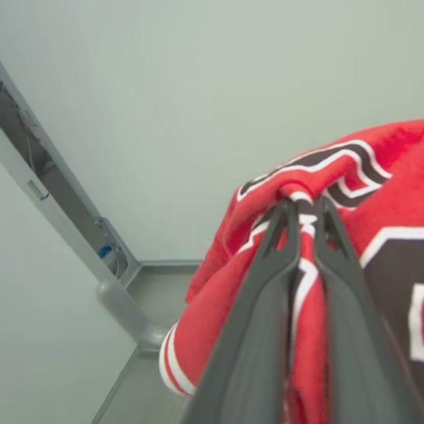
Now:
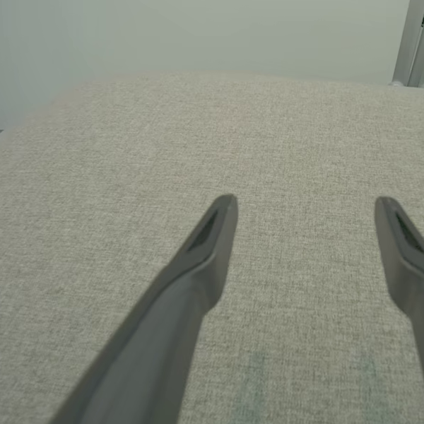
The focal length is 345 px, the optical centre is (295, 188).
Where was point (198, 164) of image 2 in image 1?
out of view
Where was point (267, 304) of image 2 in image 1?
out of view
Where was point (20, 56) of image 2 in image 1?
[171, 202]
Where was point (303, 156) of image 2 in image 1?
out of view
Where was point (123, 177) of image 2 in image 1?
out of view
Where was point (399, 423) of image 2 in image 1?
out of view
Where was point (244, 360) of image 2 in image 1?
out of view
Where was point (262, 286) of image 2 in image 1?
out of view
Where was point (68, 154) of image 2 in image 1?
out of view
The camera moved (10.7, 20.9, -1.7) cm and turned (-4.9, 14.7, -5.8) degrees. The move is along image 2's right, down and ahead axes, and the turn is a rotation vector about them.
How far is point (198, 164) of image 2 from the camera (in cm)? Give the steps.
In image 1: out of view, so can't triangulate
Depth by eye ≈ 25.1 cm
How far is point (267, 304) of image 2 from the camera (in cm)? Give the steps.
In image 1: out of view, so can't triangulate
Depth by eye ≈ 17.1 cm
